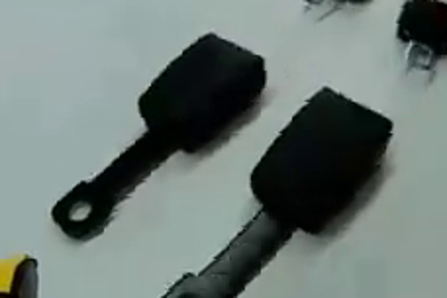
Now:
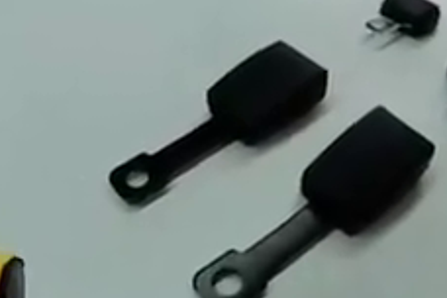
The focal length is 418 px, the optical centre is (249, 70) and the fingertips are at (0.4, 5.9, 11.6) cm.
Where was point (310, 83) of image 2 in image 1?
[247, 74]
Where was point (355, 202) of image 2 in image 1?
[313, 198]
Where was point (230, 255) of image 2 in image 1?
[187, 280]
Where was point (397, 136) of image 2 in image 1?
[348, 118]
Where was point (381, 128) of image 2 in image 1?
[329, 112]
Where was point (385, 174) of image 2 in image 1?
[341, 162]
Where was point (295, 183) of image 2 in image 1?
[245, 187]
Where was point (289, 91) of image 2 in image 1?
[225, 86]
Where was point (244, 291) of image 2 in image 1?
out of view
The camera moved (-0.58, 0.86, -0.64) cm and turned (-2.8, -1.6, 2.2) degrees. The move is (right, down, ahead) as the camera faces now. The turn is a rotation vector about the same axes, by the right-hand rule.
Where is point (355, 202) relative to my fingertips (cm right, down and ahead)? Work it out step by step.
Same point in image 1: (313, 198)
Lens distortion: too large to triangulate
Estimated depth ≈ 20.5 cm
Right of the camera ≈ 5.5 cm
Down from the camera ≈ 6.9 cm
From the fingertips = (right, down, depth) - fingertips = (5.5, 6.9, 20.5) - (0.4, 5.9, 11.6) = (5.1, 1.0, 8.9) cm
If I closed now, would that point be between the fingertips? no
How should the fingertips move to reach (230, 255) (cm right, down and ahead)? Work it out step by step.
Same point in image 1: (187, 280)
Lens distortion: too large to triangulate
Estimated depth ≈ 19.7 cm
Right of the camera ≈ -1.0 cm
Down from the camera ≈ 9.4 cm
From the fingertips = (right, down, depth) - fingertips = (-1.0, 9.4, 19.7) - (0.4, 5.9, 11.6) = (-1.4, 3.5, 8.1) cm
If I closed now, would that point be between the fingertips? no
